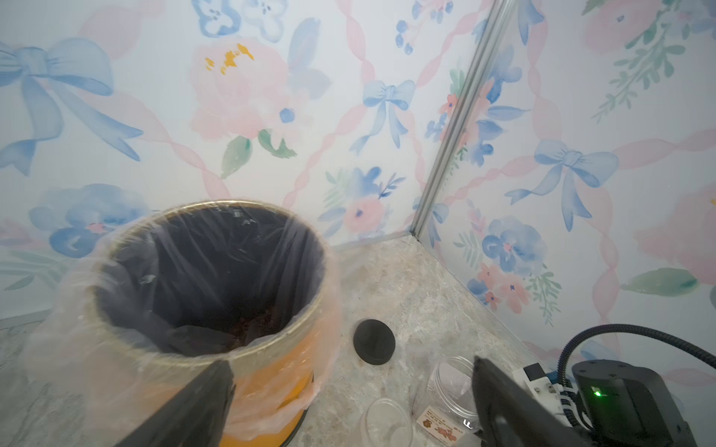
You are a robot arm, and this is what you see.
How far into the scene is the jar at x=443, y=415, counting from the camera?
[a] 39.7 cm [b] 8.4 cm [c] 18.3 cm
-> a
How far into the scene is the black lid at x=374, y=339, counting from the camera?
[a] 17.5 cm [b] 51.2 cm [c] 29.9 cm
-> b
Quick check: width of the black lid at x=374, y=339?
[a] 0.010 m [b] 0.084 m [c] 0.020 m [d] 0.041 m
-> b
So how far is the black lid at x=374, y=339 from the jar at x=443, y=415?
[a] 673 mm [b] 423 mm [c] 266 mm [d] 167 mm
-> d
